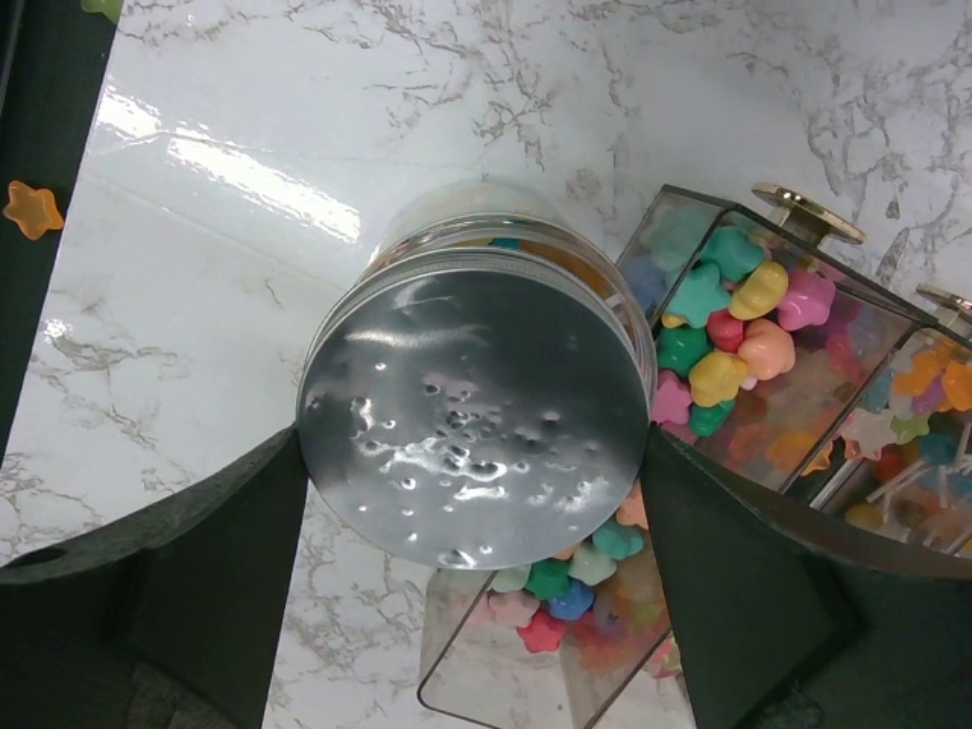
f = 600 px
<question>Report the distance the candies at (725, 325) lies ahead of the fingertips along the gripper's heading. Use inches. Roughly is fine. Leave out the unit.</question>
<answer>3</answer>
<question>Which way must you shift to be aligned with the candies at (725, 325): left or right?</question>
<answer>right</answer>
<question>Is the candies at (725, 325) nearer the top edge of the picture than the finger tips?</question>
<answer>yes</answer>
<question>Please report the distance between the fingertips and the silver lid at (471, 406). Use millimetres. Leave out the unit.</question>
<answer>21</answer>
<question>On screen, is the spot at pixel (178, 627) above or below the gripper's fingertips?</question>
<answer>below</answer>
